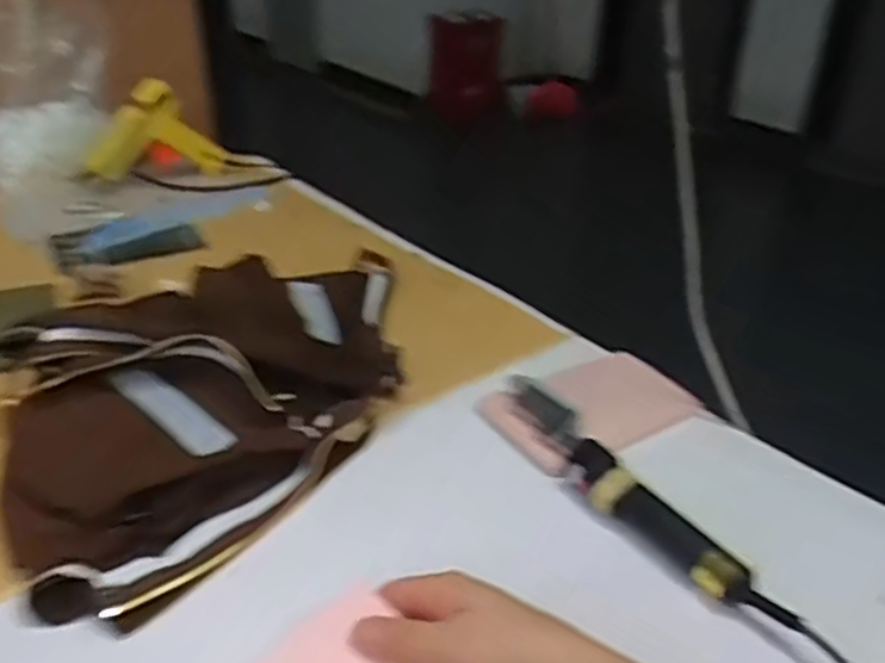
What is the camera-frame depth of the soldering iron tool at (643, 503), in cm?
60.0
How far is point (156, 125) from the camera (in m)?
1.13
